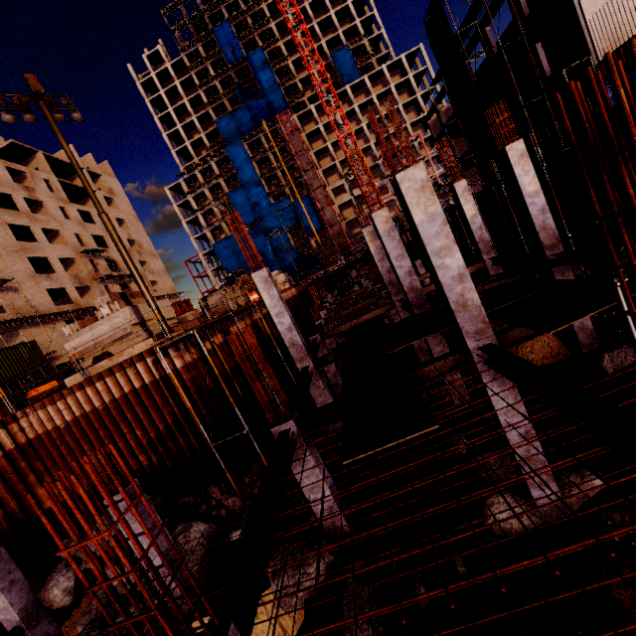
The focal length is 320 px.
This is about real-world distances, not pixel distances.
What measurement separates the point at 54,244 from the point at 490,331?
1975 inches

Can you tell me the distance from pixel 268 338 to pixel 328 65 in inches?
2849

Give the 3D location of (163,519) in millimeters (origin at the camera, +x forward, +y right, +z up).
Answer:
(11180, -5433, -7075)

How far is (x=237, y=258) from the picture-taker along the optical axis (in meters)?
69.9

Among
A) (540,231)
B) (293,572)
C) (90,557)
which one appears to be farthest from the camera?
(540,231)

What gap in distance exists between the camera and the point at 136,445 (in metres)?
13.4

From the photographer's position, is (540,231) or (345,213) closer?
(540,231)

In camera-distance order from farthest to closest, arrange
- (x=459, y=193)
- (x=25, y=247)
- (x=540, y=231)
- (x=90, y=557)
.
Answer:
(x=25, y=247)
(x=459, y=193)
(x=540, y=231)
(x=90, y=557)

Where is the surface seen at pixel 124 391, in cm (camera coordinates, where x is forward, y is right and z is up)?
(1299, -790, -298)

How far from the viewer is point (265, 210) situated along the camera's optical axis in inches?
2672

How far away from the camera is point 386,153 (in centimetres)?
671

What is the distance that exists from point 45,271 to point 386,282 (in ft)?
159

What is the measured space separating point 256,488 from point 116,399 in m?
6.84

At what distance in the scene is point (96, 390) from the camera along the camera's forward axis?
518 inches

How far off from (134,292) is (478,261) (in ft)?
62.6

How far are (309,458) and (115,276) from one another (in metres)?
49.4

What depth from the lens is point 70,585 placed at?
32.3 ft

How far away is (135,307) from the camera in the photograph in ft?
53.8

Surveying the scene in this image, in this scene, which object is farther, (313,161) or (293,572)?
(313,161)

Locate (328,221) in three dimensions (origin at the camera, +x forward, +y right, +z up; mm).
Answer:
(66375, 2178, 20224)

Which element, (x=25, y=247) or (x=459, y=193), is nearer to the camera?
(x=459, y=193)

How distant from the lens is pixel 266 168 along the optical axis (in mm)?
72125

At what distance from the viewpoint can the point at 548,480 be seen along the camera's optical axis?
748cm
